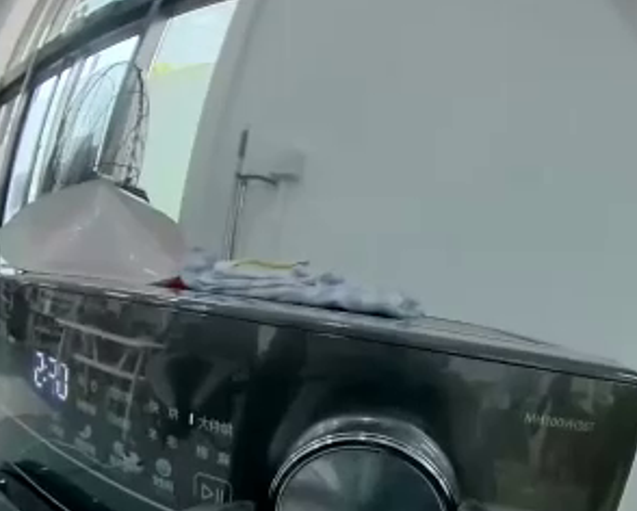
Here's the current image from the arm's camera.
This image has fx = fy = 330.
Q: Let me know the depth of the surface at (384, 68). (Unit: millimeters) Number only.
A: 941
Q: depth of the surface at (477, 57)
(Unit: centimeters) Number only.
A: 86.2
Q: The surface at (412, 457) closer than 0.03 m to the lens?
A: no
